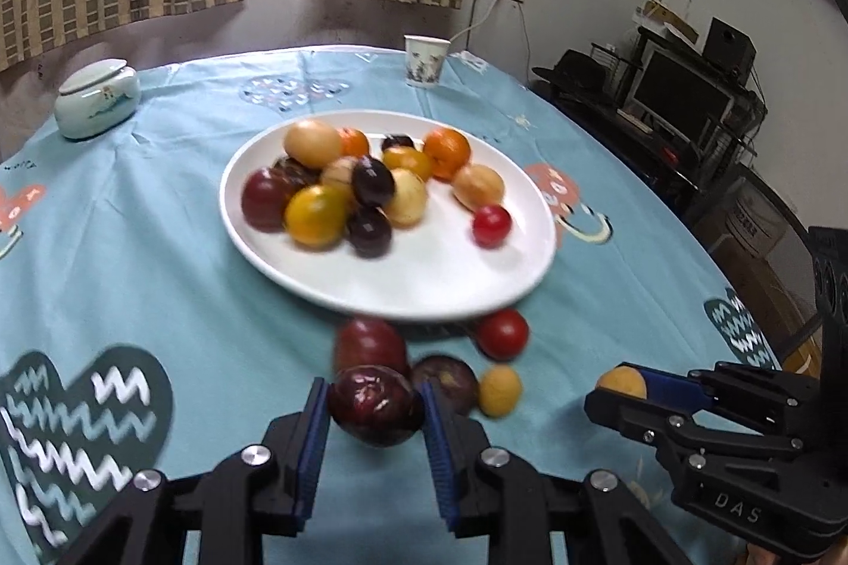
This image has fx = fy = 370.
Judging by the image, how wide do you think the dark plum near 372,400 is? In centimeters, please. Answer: 3.0 centimeters
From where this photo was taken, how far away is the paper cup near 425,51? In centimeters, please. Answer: 47.1 centimeters
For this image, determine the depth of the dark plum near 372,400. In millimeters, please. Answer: 105 millimeters
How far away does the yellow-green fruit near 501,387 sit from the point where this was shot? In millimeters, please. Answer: 180 millimeters
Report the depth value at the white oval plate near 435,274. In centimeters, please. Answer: 24.6 centimeters
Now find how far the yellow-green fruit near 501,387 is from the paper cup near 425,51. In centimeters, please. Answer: 51.4 centimeters
